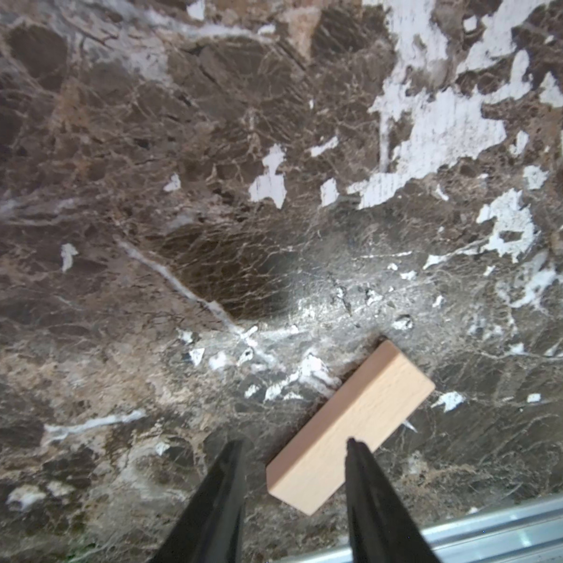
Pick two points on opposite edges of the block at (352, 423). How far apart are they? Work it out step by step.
Actual size ~ 8.9 cm
Endpoints: (281, 499), (411, 362)
Size in the image = sqrt((411 - 281)**2 + (499 - 362)**2) = 189 px
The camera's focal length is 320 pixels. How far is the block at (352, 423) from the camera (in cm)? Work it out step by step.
Distance from the camera = focal length * actual size / size in the image = 320 * 8.9 / 189 = 15.1 cm
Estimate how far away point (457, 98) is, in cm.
12.5
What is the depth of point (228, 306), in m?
0.135
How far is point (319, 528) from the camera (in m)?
0.185
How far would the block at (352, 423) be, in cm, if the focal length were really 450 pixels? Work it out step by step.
Distance from the camera = focal length * actual size / size in the image = 450 * 8.9 / 189 = 21.2 cm
